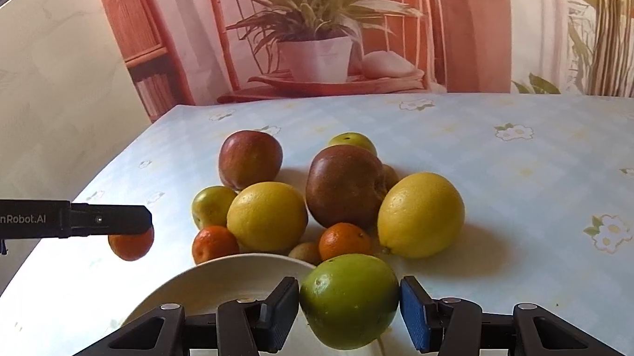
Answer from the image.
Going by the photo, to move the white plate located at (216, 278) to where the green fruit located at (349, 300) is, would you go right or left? right
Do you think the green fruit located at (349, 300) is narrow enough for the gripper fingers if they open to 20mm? no
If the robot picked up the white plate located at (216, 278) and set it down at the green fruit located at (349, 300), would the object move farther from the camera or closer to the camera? closer
